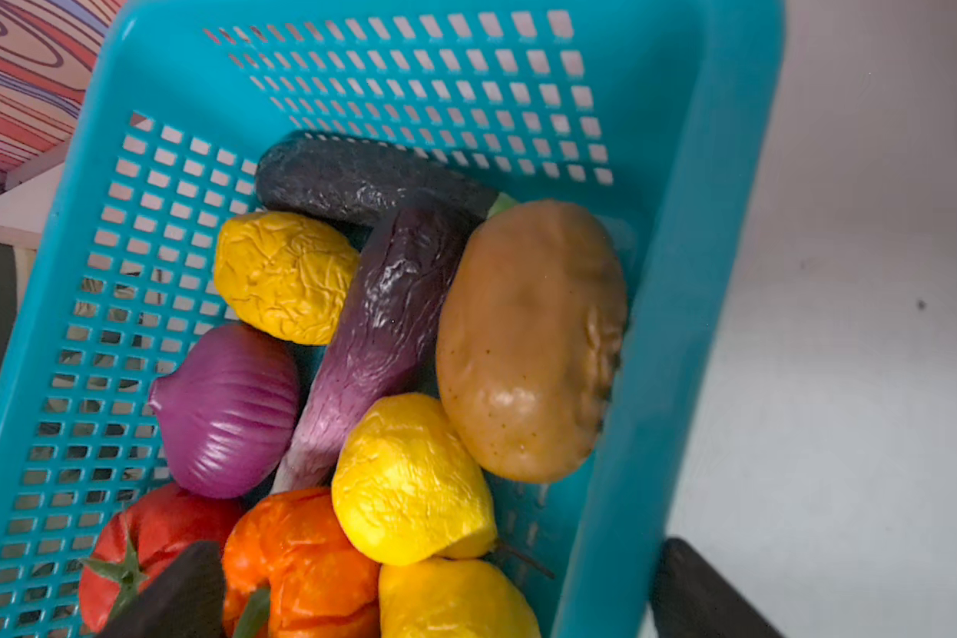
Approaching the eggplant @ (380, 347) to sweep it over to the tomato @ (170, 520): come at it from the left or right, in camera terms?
right
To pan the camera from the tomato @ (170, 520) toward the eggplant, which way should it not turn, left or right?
left
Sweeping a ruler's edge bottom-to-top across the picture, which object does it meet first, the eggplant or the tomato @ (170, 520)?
the tomato
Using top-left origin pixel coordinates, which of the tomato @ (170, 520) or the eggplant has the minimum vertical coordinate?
the eggplant
